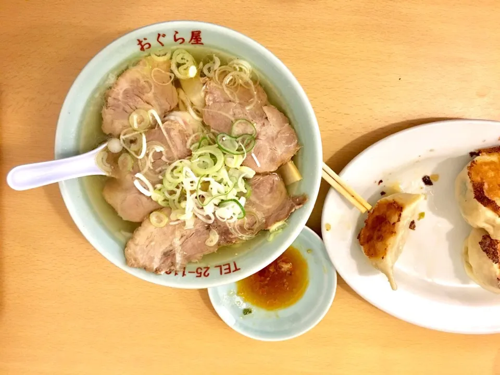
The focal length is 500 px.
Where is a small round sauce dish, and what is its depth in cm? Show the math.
Location: (281, 294)
Opposite edges: (227, 324), (331, 263)
Size in the image = sqrt((331 - 227)^2 + (324 - 263)^2) = 121 px
Actual size ≈ 11.2 cm
Depth = focal length * actual size / size in the image = 500 * 11.2 / 121 = 46.3 cm
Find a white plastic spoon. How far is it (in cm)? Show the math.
Location: (54, 170)
Opposite edges: (7, 182), (105, 145)
Size in the image = sqrt((105 - 7)^2 + (182 - 145)^2) = 105 px
Actual size ≈ 7.8 cm
Depth = focal length * actual size / size in the image = 500 * 7.8 / 105 = 37.1 cm
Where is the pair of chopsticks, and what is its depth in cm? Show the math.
Location: (345, 189)
Opposite edges: (323, 169), (369, 210)
Size in the image = sqrt((369 - 323)^2 + (210 - 169)^2) = 62 px
Actual size ≈ 5.3 cm
Depth = focal length * actual size / size in the image = 500 * 5.3 / 62 = 42.7 cm
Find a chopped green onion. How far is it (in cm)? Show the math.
Location: (235, 144)
Opposite edges: (217, 142), (254, 145)
Size in the image = sqrt((254 - 217)^2 + (145 - 142)^2) = 37 px
Actual size ≈ 3.0 cm
Depth = focal length * actual size / size in the image = 500 * 3.0 / 37 = 40.5 cm
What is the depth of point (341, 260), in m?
0.45
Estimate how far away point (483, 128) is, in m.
0.43
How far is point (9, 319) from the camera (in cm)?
45.4
